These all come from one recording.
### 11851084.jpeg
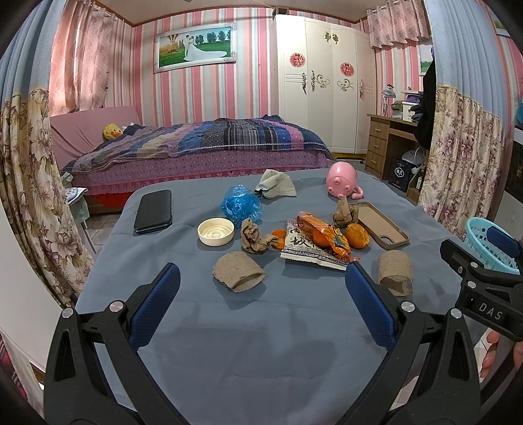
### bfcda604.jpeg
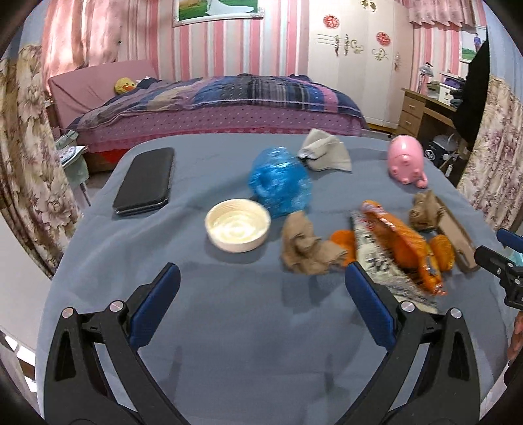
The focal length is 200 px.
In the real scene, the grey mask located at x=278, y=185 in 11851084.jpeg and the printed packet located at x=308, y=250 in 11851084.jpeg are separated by 230 mm, point to point.
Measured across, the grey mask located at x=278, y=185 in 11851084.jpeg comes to 88 mm.
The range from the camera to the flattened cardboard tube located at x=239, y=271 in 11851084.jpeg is 231 mm.
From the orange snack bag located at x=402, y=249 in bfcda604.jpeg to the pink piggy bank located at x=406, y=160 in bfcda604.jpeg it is 198 mm.
